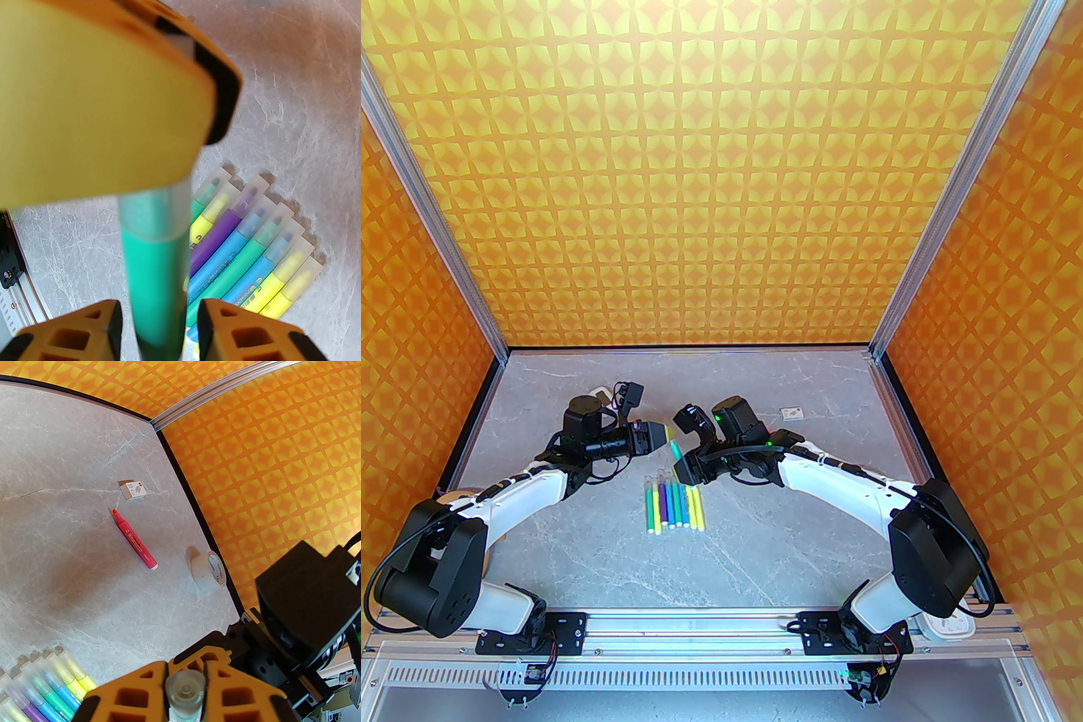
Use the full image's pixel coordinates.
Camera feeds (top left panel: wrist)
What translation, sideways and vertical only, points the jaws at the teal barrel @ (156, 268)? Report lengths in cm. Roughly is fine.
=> left 0, up 4
